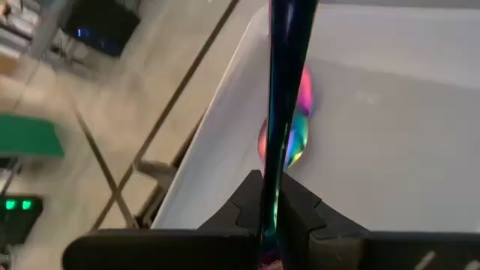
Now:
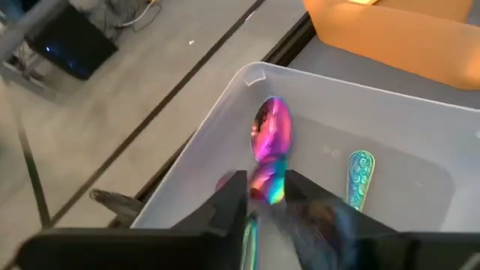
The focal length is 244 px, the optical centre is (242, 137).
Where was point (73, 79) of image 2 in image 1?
[107, 58]
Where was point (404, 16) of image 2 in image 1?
out of view
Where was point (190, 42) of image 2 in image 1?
[209, 0]
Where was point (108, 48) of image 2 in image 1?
[132, 21]
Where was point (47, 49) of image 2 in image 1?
[79, 33]
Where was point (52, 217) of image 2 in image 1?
[117, 185]
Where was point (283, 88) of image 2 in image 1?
hidden
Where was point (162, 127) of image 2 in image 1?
[196, 93]
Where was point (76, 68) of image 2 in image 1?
[107, 47]
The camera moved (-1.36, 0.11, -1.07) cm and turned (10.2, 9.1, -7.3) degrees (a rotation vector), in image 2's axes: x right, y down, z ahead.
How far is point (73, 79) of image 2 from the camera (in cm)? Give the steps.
Match in image 1: (107, 58)
Lens distortion: small
Without the rotation = (107, 58) rotated by (-10.2, -9.1, 7.3) degrees = (69, 79)
Disparity in x = 69 − 73 = -4 px, too small to triangulate
Depth ≈ 236.8 cm
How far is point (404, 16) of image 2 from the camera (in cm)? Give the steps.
Match in image 1: out of view, so can't triangulate
Depth ≈ 17.9 cm
